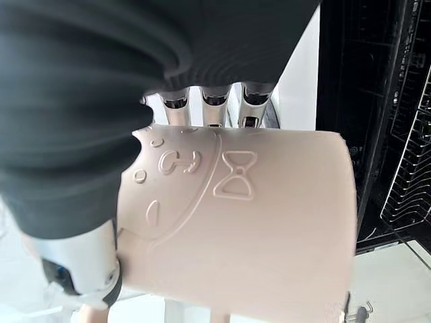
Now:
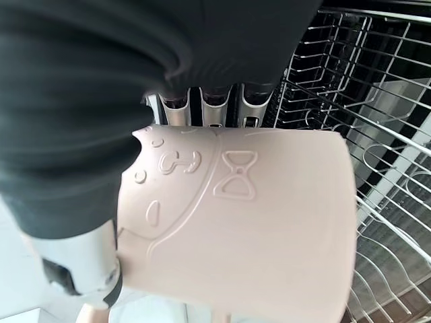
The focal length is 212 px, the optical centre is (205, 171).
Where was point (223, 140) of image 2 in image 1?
moved
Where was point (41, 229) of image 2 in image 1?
on the gripper
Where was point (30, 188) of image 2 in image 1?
on the gripper
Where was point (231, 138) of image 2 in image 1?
moved
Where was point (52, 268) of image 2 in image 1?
on the gripper
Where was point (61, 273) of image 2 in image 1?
on the gripper
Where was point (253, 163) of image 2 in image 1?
moved
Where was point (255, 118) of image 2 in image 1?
on the gripper
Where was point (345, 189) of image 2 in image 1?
moved
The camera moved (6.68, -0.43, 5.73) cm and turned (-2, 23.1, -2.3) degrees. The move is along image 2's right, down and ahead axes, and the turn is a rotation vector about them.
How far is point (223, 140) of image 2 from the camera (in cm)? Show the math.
In image 1: it moved, so can't triangulate
Estimated depth ≈ 10.3 cm
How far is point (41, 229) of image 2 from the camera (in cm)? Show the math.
In image 1: it moves with the camera, so can't triangulate
Estimated depth ≈ 6.2 cm
